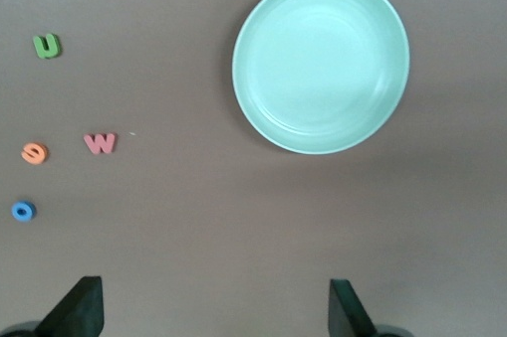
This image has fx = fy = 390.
gripper aim correction toward the green plate at pixel (x=321, y=63): right: 10.3 centimetres, up: 12.4 centimetres
fingertips to the green plate at pixel (x=321, y=63) along approach axis: 30.0 centimetres
